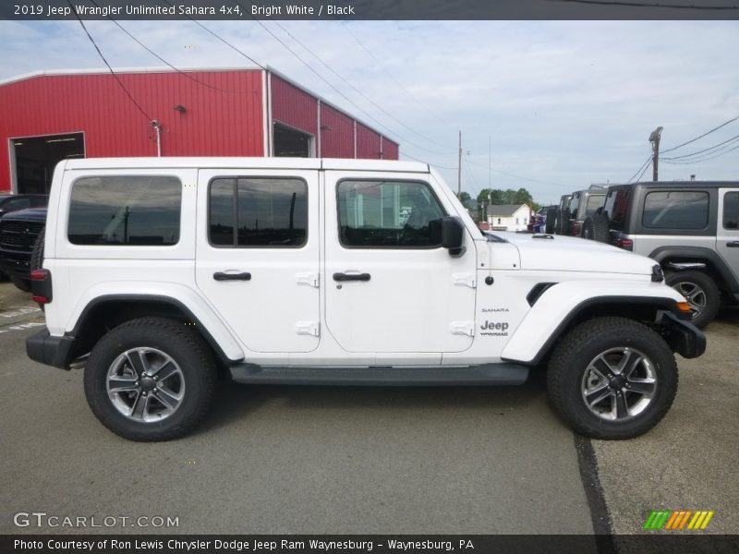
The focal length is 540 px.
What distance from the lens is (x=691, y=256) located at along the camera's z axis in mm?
7102

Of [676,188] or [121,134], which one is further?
[121,134]

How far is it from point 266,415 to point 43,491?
1.57 meters

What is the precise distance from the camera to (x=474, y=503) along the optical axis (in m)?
3.01

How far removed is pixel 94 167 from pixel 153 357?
1.42 meters

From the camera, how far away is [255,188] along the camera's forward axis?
381 cm

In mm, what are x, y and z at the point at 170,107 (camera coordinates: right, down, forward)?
(-6067, -5166, 16375)

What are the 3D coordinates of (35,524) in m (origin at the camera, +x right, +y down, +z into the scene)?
(-1.76, 1.31, 2.83)

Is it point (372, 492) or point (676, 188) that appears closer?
point (372, 492)

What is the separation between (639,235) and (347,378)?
17.3 feet

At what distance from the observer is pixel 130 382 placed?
379cm

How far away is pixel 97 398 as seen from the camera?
3744 mm

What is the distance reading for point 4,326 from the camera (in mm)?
7422

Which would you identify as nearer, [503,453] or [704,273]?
[503,453]

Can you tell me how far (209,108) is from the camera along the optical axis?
16.2 metres

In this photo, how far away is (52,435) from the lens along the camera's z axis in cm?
392

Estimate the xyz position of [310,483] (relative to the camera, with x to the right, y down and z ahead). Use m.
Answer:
(-0.35, 1.24, 3.23)

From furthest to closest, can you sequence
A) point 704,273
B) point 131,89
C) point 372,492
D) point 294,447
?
point 131,89 > point 704,273 > point 294,447 > point 372,492

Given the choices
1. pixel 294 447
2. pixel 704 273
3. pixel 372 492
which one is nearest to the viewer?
pixel 372 492

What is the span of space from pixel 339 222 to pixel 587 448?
2322 millimetres

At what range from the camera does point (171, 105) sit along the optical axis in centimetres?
1636

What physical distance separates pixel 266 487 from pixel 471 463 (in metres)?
1.30

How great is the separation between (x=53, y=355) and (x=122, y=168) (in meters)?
1.41
